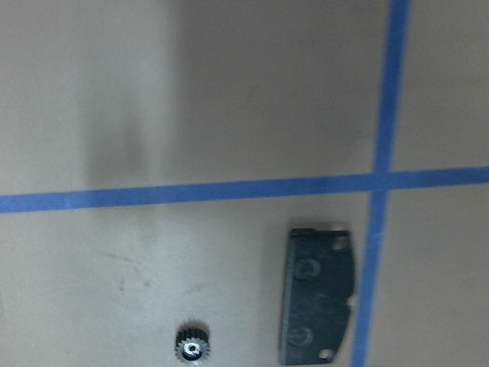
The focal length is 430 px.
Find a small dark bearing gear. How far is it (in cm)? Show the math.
Position in the image: (192, 348)
Endpoints: (192, 328), (192, 364)
Apparent size = 364 - 328 = 36 px
Actual size ≈ 2.4 cm
Depth = focal length · actual size / apparent size = 430 · 2.4 / 36 = 28.7 cm
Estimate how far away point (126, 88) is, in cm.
22.1
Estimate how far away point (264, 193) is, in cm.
24.5
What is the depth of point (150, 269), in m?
0.259
